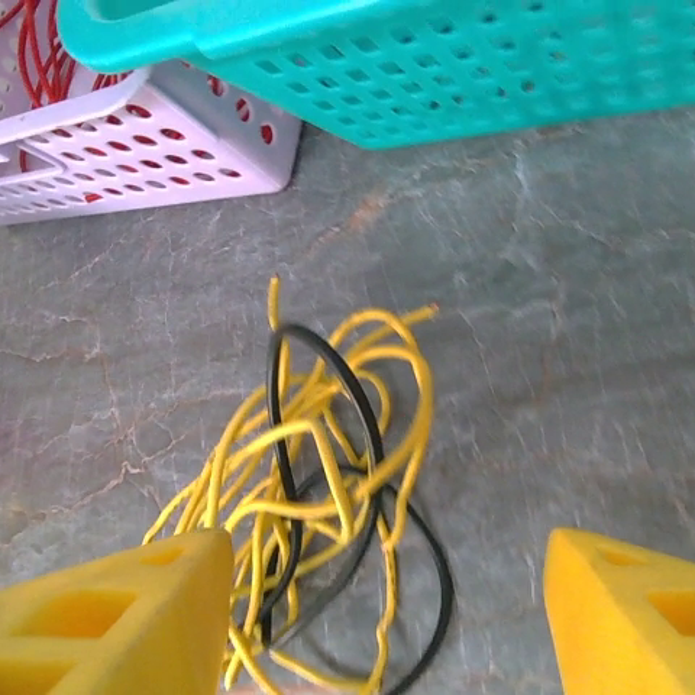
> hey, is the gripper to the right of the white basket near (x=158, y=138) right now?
Yep
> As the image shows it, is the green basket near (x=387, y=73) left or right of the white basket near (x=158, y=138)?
right
